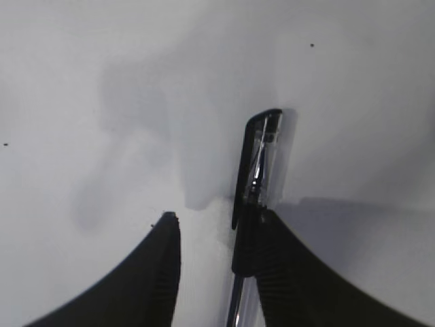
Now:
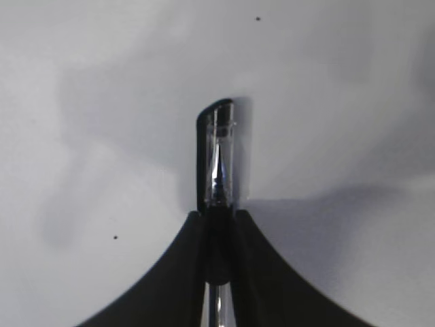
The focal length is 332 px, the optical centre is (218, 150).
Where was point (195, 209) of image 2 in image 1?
[232, 204]
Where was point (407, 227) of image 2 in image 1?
[419, 242]
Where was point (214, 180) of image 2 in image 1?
[254, 179]
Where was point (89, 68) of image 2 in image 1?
[157, 67]
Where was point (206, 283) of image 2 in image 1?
[233, 273]
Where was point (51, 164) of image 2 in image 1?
[107, 147]
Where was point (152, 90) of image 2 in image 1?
[210, 93]
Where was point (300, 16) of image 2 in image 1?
[351, 46]
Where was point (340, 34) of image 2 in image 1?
[383, 66]
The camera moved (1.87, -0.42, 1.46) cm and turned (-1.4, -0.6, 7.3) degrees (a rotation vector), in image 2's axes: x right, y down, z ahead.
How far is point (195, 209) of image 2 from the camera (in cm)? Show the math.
Match in image 1: (232, 204)
Lens distortion: small
With the camera's turn undone = (232, 204) rotated by (1.4, 0.6, -7.3) degrees = (242, 193)
Shift in x = 242 - 195 = 47 px
Pixels from centre = 242 - 218 = 24 px
Depth = (focal length * move right - pixels from centre * move ahead) / shift = (332 * 1.87 - 24 * 1.46) / 47 = (620.84 - 35.04) / 47 = 585.8 / 47 = 12.5 cm
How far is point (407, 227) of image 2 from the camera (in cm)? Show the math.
Match in image 1: (419, 242)
Lens distortion: small
With the camera's turn undone = (419, 242) rotated by (1.4, 0.6, -7.3) degrees = (432, 207)
Shift in x = 432 - 407 = 25 px
Pixels from centre = 432 - 218 = 214 px
Depth = (focal length * move right - pixels from centre * move ahead) / shift = (332 * 1.87 - 214 * 1.46) / 25 = (620.84 - 312.44) / 25 = 308.4 / 25 = 12.3 cm
